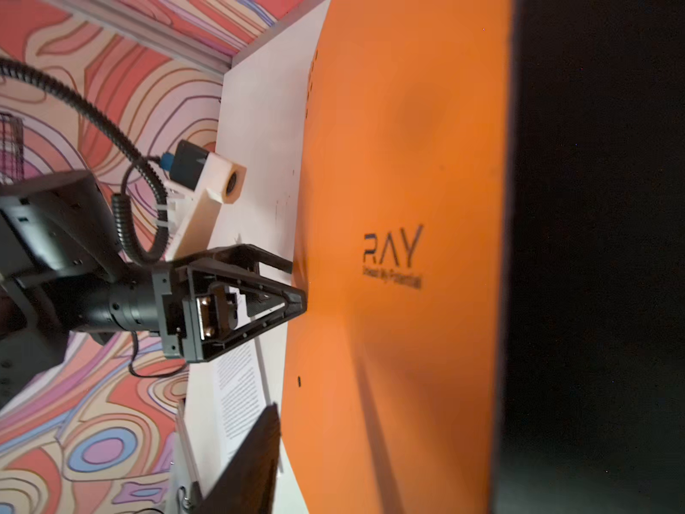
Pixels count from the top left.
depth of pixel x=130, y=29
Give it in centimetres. 49.6 cm
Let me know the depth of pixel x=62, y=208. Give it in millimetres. 197 mm
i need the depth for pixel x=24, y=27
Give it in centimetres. 43.4 cm
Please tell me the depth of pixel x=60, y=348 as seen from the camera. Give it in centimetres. 22.5 cm
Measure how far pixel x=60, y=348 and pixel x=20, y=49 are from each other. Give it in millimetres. 511 mm
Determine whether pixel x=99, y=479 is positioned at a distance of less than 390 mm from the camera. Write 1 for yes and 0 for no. 0
